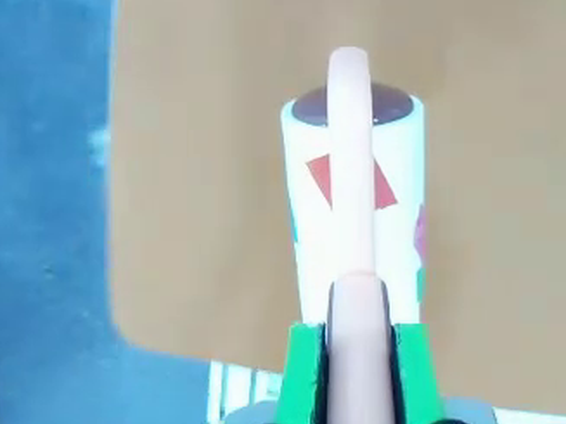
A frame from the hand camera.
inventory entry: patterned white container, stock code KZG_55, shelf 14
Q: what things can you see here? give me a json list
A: ["white cup-like object with a dark top and coloured patches", "brown flat surface", "blue surface", "pale gripper finger", "green gripper parts", "white slatted object at the bottom edge"]
Q: Tell me the distance between point (94, 224) and the point at pixel (353, 187). Round it.
A: 52 inches.
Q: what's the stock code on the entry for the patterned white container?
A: the stock code is KZG_55.
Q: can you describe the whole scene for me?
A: a pale gripper finger with green parts at its base reaches up from the bottom of the photo, in front of a white cup-like object with a dark top. behind it is a flat brown surface with a rounded corner, and a blue area fills the left side. the picture is bright and a bit blurry.
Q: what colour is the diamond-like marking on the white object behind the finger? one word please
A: red
Q: Does the point at pixel (353, 187) sit beyond the 2 inches mark from the camera? Return a boolean.
A: True
